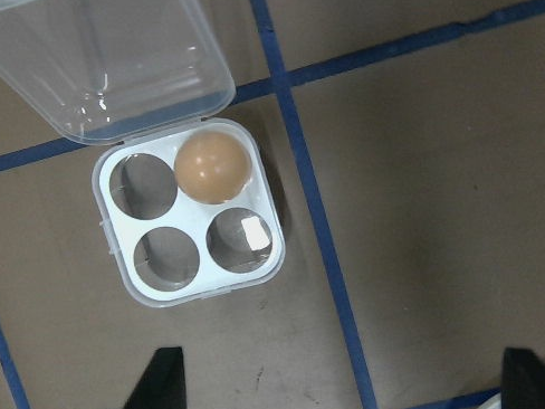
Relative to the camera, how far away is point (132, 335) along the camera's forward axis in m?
0.363

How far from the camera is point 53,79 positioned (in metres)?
0.338

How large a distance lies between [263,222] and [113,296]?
11.8 centimetres

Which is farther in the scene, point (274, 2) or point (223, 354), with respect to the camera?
point (223, 354)

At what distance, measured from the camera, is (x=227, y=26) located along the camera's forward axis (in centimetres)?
32.5

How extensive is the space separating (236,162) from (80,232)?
0.134 meters

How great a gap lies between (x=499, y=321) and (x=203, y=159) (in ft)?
0.731

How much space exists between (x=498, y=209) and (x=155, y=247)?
22.4cm

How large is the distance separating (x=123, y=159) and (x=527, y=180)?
25.4 centimetres

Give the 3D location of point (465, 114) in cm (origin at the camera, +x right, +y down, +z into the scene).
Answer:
(12.2, -5.7, 32.3)

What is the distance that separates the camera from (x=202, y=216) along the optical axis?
31.4cm

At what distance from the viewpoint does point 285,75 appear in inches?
12.90

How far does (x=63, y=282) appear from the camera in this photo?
360 millimetres

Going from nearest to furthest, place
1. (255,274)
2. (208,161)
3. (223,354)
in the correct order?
(208,161) → (255,274) → (223,354)

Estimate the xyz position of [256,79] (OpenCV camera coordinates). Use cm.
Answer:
(-1.0, -8.0, 32.9)

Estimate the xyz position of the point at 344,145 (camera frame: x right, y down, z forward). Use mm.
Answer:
(47, -38, 332)

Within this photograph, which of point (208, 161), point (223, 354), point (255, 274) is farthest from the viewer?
point (223, 354)

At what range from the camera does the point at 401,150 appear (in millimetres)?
329

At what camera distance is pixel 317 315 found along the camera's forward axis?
1.151 ft

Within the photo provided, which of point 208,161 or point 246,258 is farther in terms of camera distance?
point 246,258

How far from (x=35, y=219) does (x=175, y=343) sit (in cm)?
12.7

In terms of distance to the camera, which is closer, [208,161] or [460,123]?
[208,161]

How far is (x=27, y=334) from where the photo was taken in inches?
14.49
